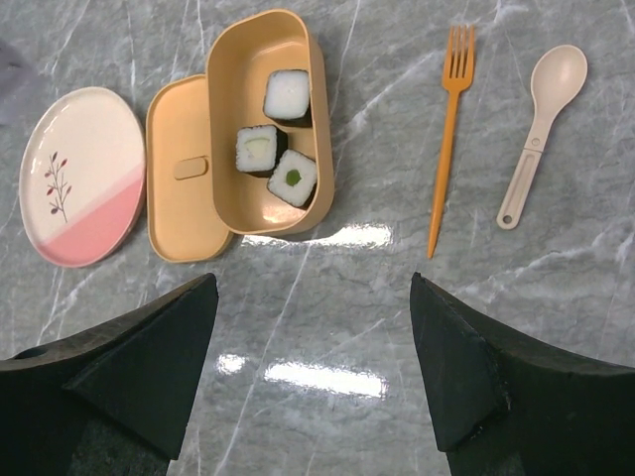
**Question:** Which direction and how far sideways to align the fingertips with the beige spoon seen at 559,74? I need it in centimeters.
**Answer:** Just about 16.8 centimeters to the right.

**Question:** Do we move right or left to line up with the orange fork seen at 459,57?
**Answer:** The answer is right.

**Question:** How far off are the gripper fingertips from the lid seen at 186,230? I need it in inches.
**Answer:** 10.8 inches in a straight line.

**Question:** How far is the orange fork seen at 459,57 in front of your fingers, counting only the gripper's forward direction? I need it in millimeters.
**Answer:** Roughly 224 millimeters.

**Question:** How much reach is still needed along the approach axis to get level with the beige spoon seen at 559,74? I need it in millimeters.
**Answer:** Something like 180 millimeters.

